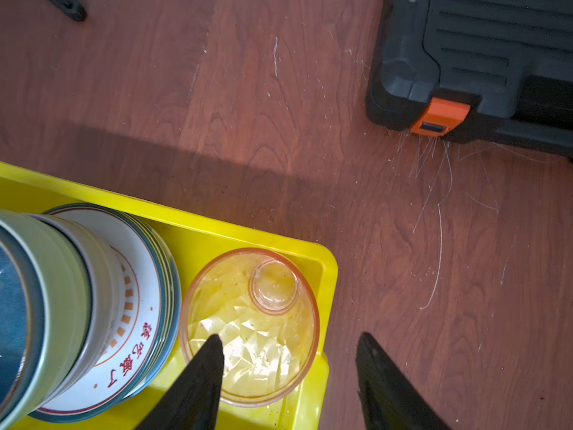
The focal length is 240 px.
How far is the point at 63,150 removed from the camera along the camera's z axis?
0.32 m

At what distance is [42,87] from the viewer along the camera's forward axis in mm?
336

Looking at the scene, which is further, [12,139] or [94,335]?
[12,139]

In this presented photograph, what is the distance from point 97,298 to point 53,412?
0.14 metres

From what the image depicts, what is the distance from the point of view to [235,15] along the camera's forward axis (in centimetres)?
32.6

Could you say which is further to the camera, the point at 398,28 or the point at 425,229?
the point at 425,229

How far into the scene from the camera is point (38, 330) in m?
0.16

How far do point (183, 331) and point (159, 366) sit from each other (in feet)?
0.55

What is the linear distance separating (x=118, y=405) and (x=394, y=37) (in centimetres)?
47.2

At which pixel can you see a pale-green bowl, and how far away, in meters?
(60, 278), 0.173 meters

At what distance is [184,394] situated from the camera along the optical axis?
6.7cm

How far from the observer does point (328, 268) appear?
189 millimetres

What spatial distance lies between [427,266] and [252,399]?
23.4 centimetres

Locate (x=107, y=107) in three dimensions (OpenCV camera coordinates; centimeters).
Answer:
(-24.1, -13.7, 32.6)

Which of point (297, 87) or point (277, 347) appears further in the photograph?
point (297, 87)

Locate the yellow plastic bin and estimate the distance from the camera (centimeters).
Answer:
[220, 223], 19.9 centimeters

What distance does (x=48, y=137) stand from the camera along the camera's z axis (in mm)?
328

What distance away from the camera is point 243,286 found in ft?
0.47

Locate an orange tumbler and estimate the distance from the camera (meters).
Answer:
(253,327), 0.142 meters

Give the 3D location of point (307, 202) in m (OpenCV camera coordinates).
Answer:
(0.025, -0.015, 0.295)
